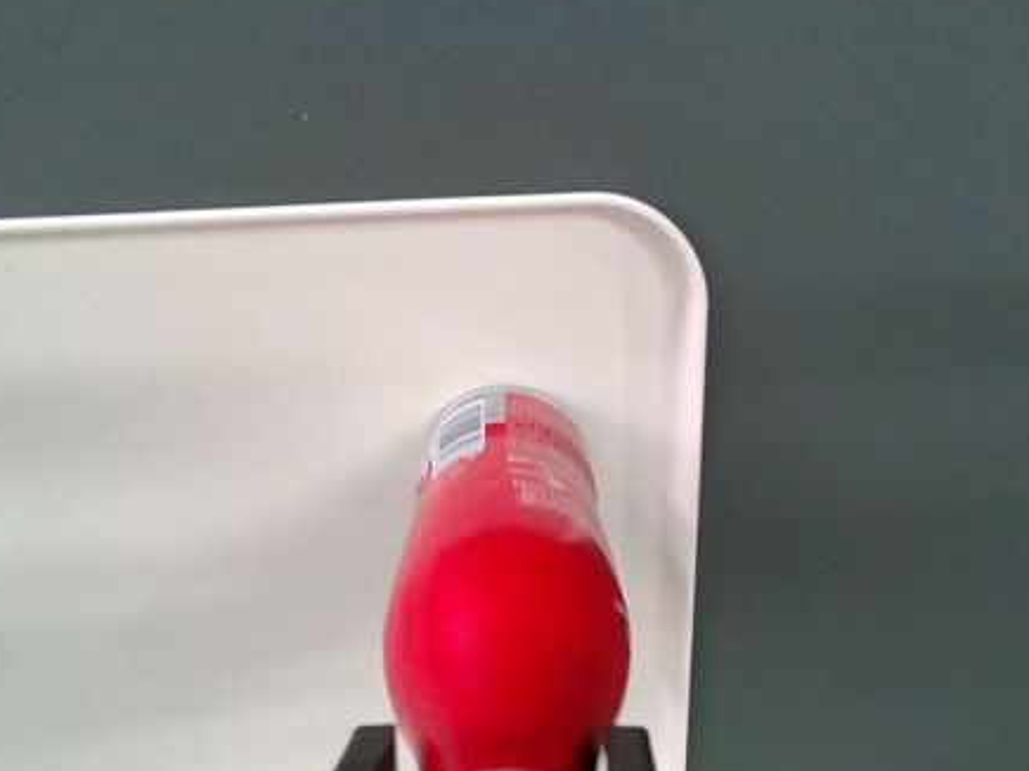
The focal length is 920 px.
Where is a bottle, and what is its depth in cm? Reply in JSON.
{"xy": [505, 644], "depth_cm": 16.1}
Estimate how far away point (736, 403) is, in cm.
29.4
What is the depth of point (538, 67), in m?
0.25
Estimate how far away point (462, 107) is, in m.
0.25
